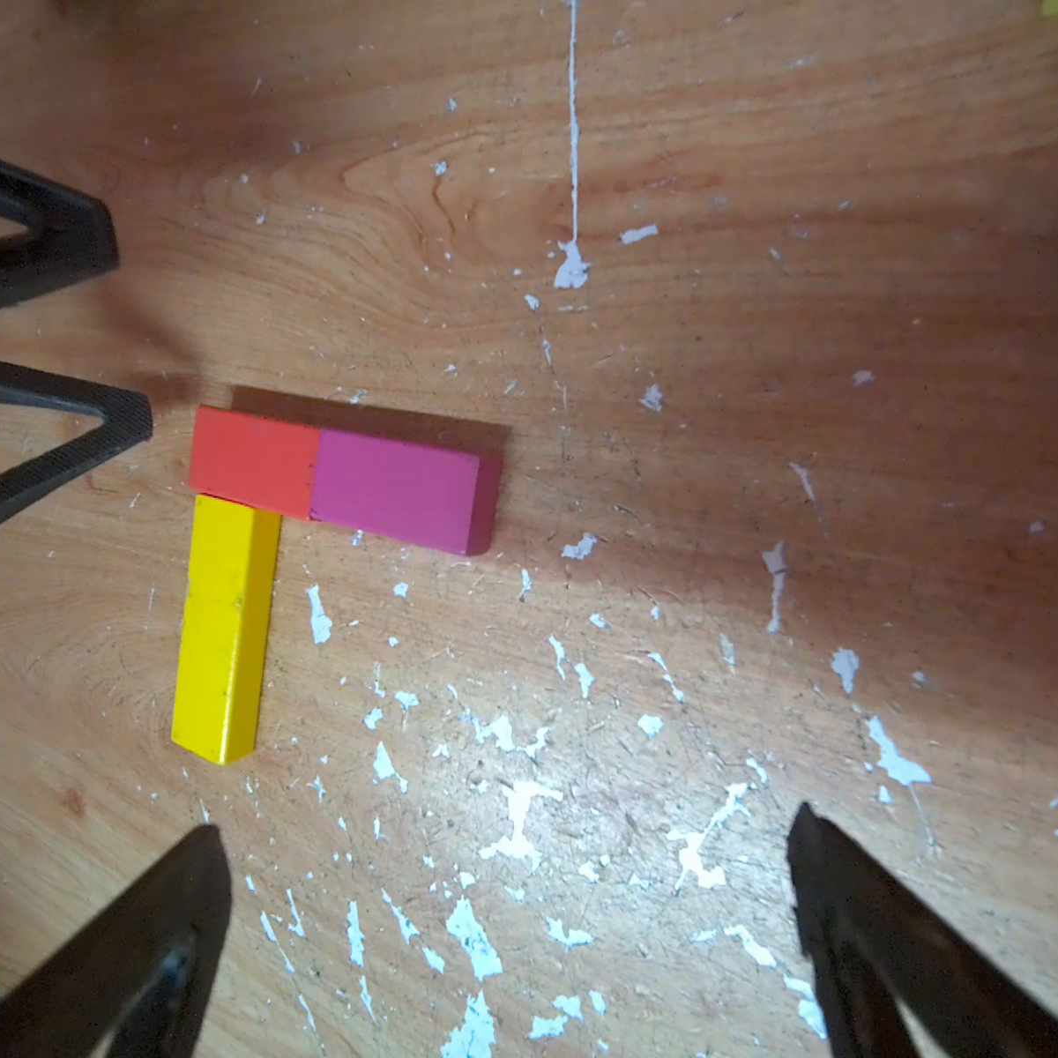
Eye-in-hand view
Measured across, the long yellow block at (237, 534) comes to 33 mm.
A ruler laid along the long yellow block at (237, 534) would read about 90 mm.
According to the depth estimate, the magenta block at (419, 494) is 182 mm from the camera.
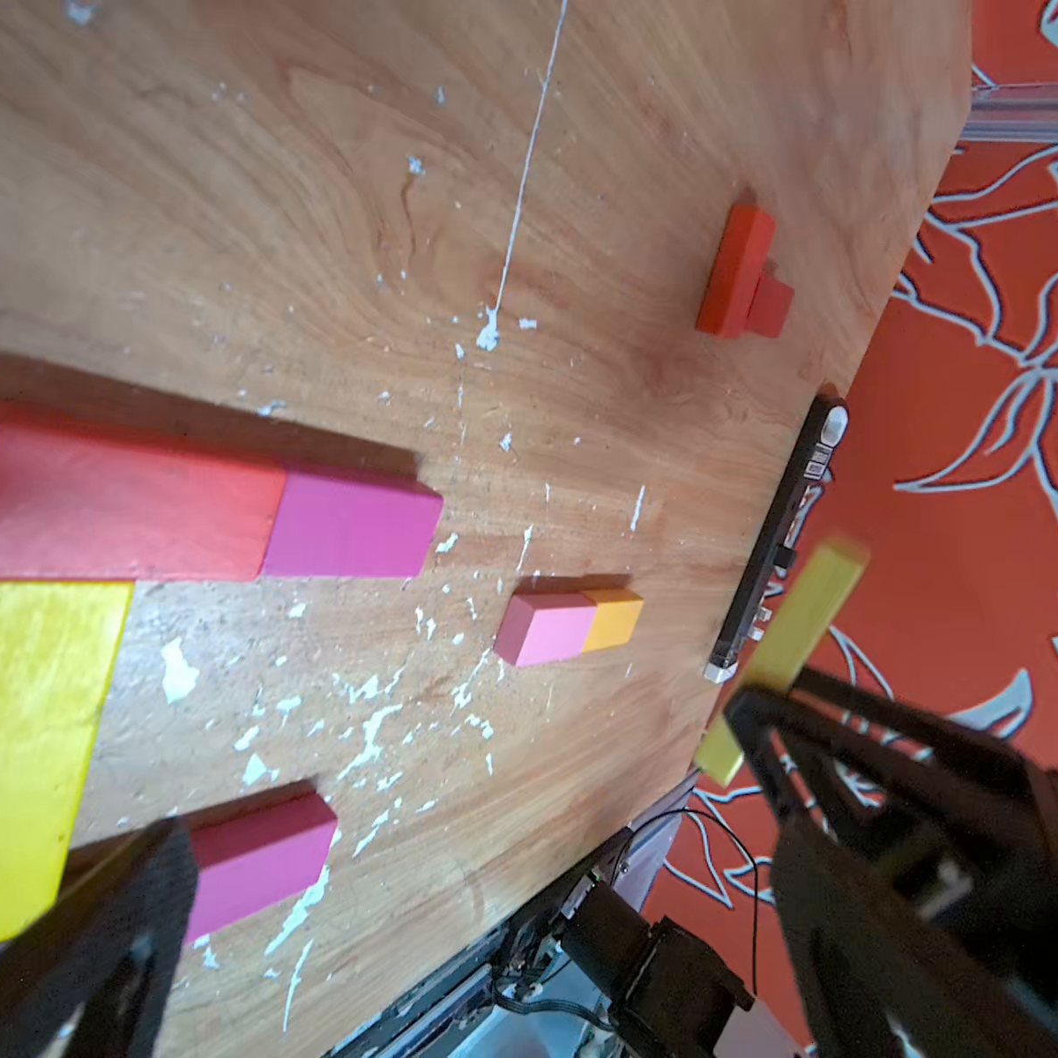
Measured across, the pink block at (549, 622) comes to 34 mm.
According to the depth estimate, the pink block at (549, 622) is 283 mm from the camera.
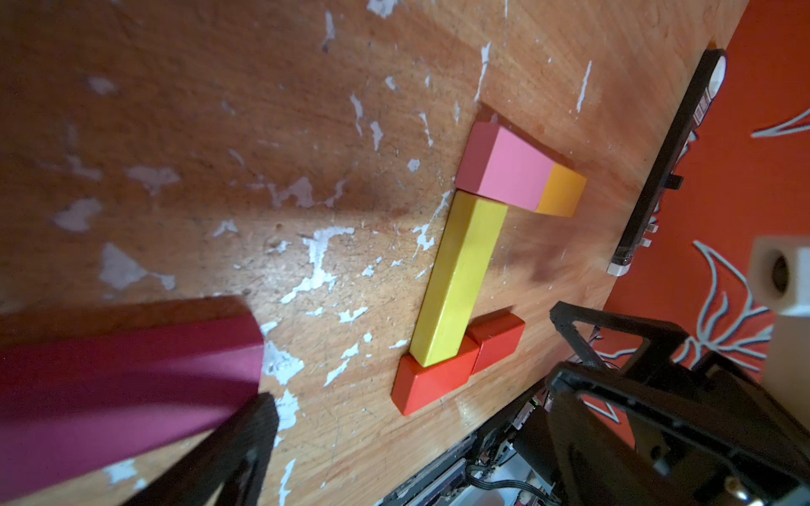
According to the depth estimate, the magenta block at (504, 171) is 133 mm from the camera.
